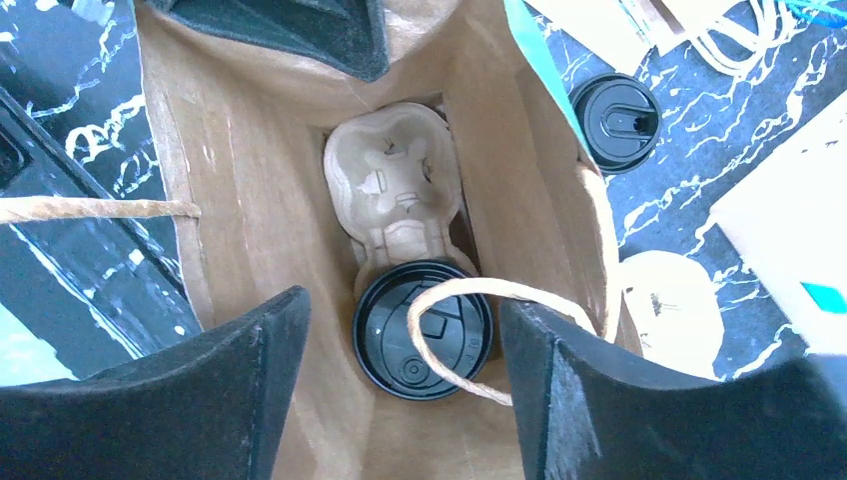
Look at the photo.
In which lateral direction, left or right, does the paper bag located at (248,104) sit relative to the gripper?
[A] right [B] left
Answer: B
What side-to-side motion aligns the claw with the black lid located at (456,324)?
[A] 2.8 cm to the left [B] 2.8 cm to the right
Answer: B
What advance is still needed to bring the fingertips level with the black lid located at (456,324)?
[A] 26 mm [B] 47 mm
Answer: B
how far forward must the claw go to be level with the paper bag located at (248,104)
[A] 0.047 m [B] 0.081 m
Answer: B
